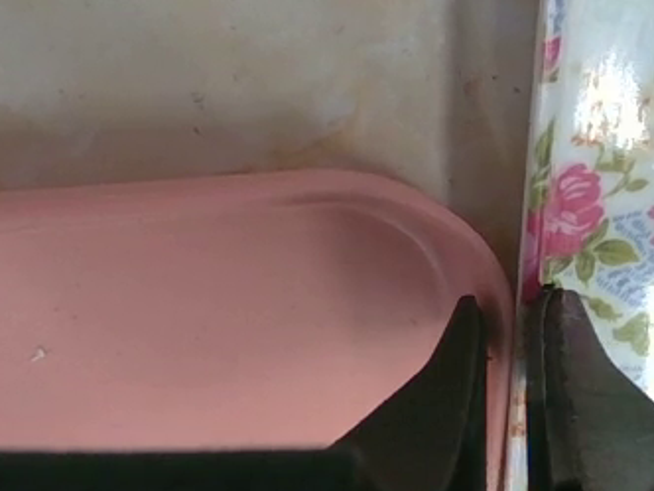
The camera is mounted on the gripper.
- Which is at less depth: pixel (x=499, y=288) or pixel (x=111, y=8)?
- pixel (x=111, y=8)
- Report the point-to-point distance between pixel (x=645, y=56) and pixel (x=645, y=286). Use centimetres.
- 4.8 centimetres
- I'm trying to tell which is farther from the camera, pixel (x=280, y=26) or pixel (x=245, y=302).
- pixel (x=245, y=302)
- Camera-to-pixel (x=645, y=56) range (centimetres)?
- 13.3 centimetres
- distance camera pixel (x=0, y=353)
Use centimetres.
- 14.4 centimetres
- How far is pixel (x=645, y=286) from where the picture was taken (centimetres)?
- 15.8 centimetres
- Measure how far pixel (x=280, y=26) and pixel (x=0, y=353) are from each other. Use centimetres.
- 6.6 centimetres
